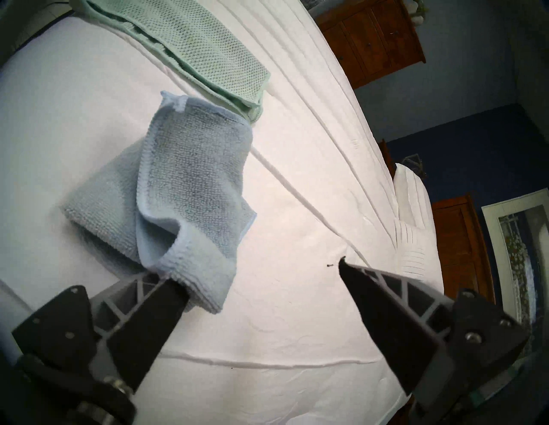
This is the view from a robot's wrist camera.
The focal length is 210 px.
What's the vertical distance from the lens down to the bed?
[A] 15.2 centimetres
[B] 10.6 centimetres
[A] 15.2 centimetres
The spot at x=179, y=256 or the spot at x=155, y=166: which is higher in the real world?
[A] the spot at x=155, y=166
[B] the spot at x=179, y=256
[B] the spot at x=179, y=256
